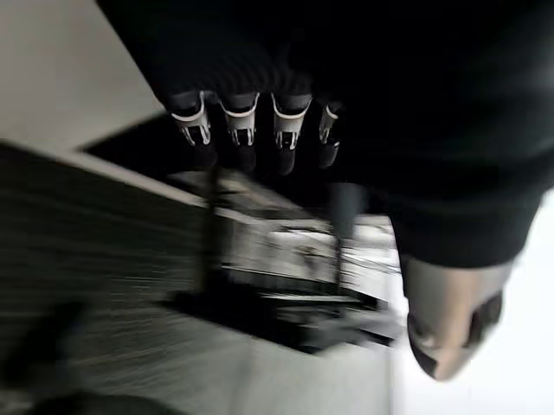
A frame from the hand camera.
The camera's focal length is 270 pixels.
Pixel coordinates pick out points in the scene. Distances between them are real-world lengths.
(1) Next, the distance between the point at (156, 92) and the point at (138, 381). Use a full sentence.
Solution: The distance from the point at (156, 92) to the point at (138, 381) is 88.3 centimetres.
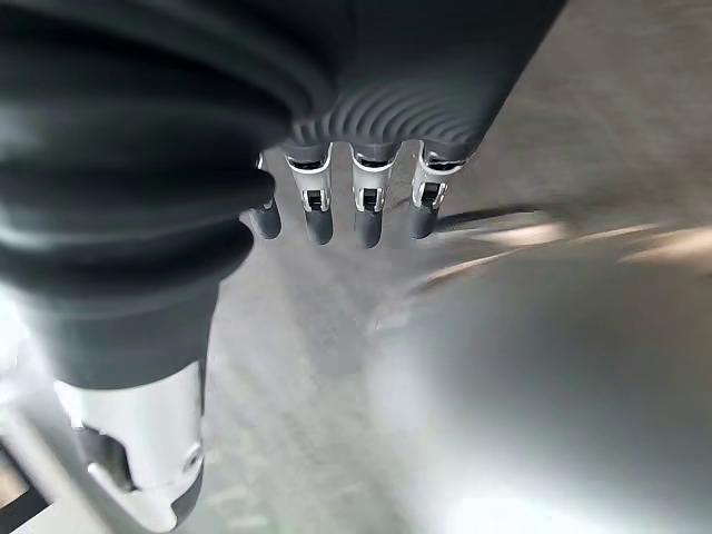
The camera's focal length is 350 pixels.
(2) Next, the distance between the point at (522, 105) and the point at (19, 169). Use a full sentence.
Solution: The distance from the point at (522, 105) to the point at (19, 169) is 59.2 centimetres.
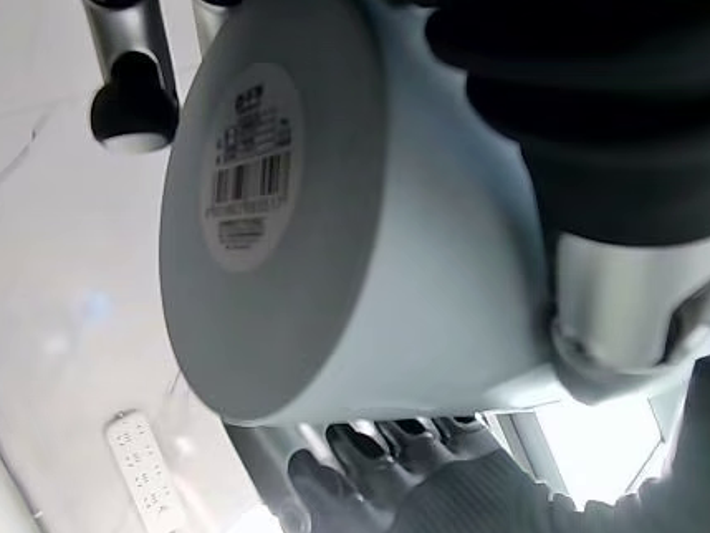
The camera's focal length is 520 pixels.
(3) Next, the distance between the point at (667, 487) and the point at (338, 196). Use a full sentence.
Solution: The distance from the point at (667, 487) to the point at (338, 196) is 12.9 centimetres.
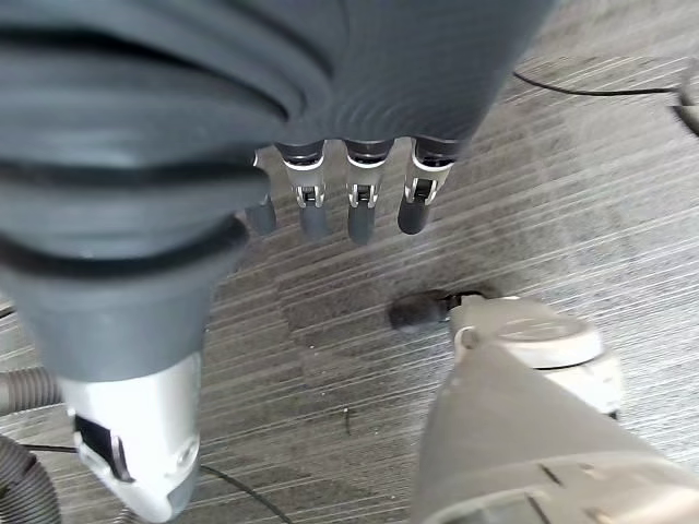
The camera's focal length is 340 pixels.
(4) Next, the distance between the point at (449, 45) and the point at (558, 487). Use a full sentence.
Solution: The distance from the point at (449, 45) to the point at (558, 487) is 13.5 centimetres.
